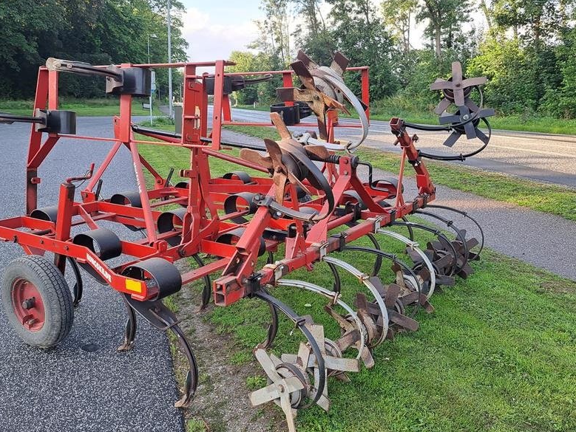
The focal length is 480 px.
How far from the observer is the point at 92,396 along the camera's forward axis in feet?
10.2

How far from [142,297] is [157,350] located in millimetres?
1017

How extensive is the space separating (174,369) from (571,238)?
222 inches

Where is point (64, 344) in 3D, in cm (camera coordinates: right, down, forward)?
(-182, 105, 376)

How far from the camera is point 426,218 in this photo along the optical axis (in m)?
7.83

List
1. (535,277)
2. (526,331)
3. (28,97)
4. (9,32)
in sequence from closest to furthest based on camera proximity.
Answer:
(526,331)
(535,277)
(9,32)
(28,97)

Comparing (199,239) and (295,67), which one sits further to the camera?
(199,239)

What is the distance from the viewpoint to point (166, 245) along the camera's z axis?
3555 millimetres

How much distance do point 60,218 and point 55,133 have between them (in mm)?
950

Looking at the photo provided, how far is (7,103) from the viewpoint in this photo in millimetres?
32714

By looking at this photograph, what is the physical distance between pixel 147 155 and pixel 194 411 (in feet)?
35.4

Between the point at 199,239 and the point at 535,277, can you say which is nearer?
the point at 199,239

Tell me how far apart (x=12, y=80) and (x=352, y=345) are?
146ft

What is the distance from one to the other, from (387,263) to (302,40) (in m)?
51.0

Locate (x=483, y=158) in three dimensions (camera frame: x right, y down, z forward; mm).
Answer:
(5111, -1497, 12968)

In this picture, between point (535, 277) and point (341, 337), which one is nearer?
point (341, 337)

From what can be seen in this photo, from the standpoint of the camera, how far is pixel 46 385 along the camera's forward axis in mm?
3220

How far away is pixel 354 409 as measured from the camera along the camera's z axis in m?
3.01

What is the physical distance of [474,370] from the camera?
3.45 m

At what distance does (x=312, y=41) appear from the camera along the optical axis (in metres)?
47.0

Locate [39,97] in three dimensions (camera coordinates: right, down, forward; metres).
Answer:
(-2.31, -1.10, 4.35)

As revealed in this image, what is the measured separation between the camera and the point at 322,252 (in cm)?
358

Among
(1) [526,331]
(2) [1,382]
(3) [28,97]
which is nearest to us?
(2) [1,382]
